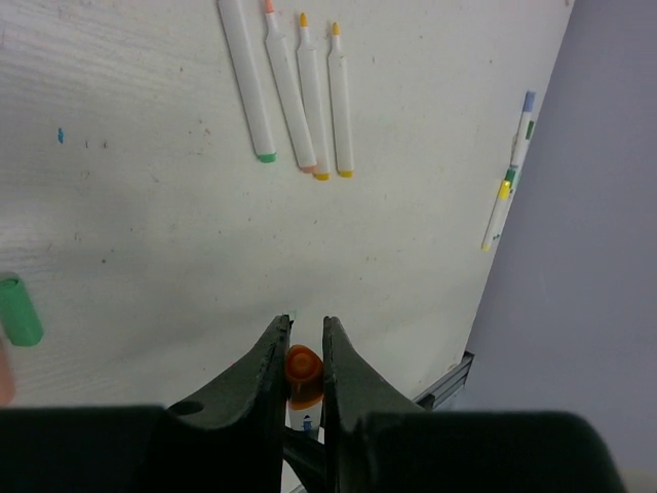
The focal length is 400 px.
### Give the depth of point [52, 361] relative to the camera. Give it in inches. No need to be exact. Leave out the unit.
8

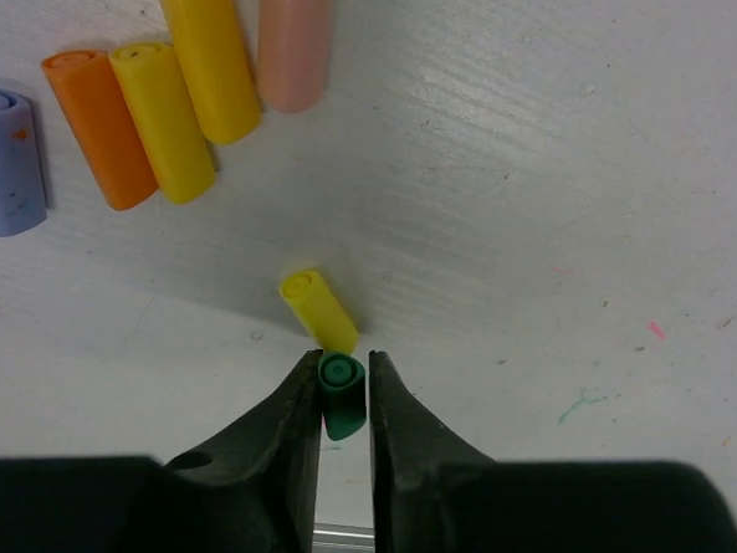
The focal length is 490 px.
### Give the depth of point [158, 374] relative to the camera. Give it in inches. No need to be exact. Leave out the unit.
7

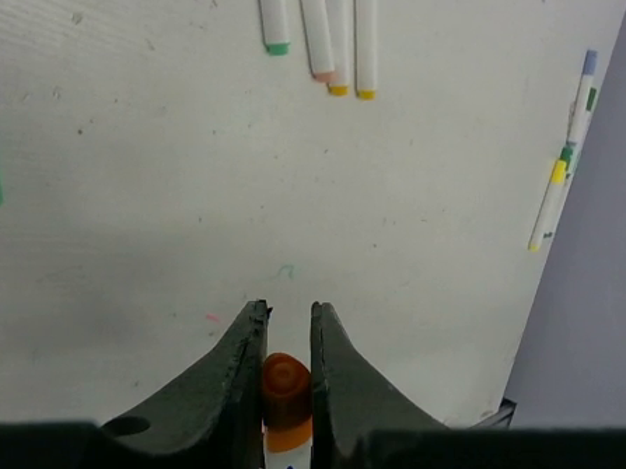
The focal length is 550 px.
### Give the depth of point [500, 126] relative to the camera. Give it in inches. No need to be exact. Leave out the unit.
21

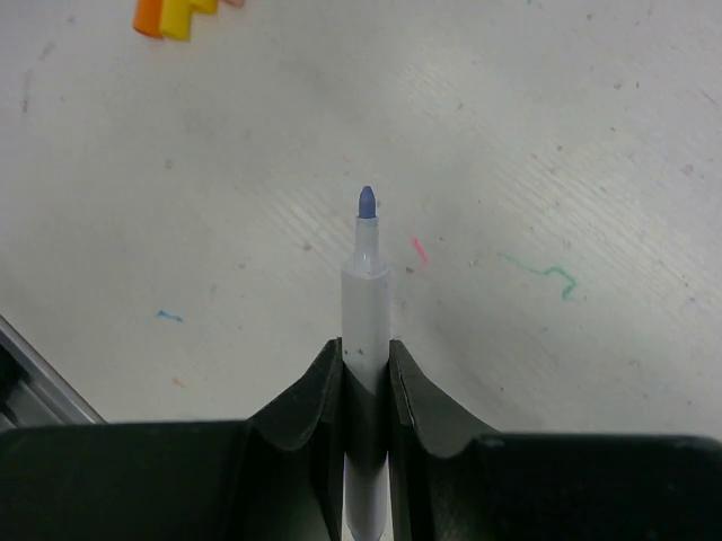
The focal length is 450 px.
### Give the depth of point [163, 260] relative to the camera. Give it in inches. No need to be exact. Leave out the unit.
9

